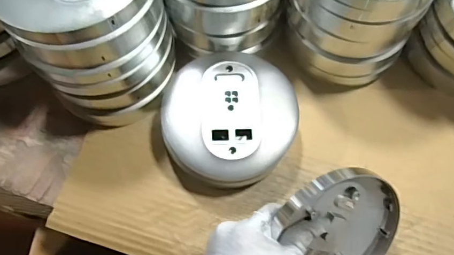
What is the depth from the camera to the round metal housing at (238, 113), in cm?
41.7
